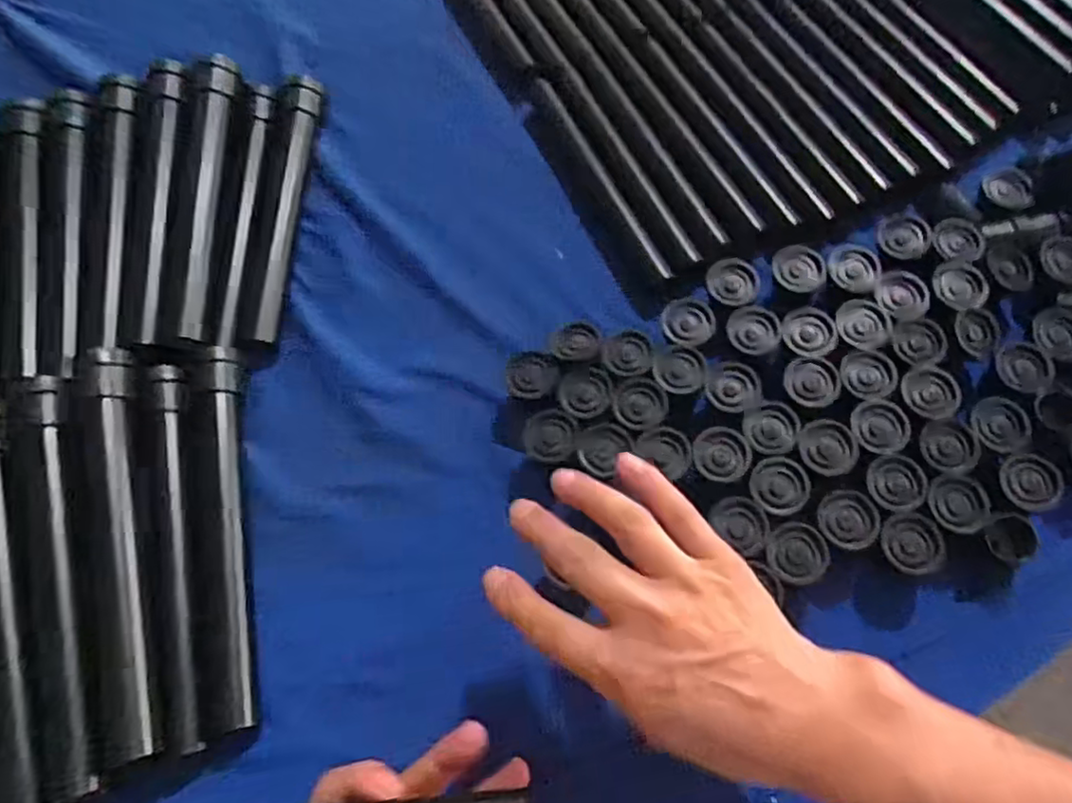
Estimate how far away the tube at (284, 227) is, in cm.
51.3
